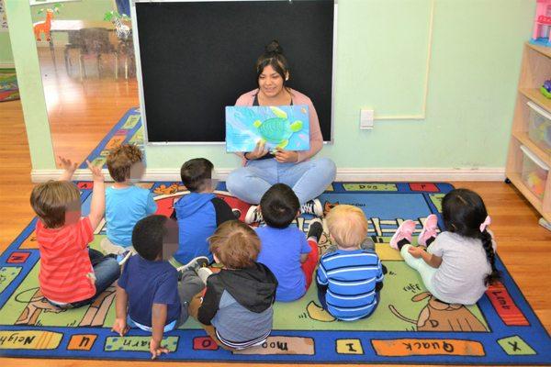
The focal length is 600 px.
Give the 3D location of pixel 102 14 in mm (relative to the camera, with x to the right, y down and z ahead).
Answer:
(-1139, -1115, 3945)

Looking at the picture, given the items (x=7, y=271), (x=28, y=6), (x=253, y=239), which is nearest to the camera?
(x=253, y=239)

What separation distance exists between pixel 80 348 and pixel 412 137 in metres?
2.66

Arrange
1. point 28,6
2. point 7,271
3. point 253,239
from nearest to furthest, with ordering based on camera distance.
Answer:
point 253,239, point 7,271, point 28,6

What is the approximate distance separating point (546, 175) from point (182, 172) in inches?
91.0

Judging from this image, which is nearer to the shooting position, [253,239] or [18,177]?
[253,239]

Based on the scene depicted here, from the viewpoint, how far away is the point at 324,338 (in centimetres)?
273

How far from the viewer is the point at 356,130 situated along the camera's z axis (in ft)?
13.9

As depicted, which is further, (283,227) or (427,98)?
(427,98)

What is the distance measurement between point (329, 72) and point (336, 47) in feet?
0.56

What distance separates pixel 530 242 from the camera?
3.54m

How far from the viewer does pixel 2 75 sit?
24.1ft

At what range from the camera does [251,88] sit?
4.10 metres

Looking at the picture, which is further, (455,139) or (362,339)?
(455,139)

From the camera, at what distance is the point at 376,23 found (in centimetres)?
396

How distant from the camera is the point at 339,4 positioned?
390cm

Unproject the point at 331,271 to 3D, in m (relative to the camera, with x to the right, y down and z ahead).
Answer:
(0.25, 0.40, 2.73)

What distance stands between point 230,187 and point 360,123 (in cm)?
105

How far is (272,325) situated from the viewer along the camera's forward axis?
2746mm

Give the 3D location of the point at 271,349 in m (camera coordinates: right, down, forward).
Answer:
(-0.02, 0.74, 2.68)

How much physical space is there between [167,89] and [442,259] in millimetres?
2204

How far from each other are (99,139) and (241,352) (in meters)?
2.25

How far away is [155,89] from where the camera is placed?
4.12 m
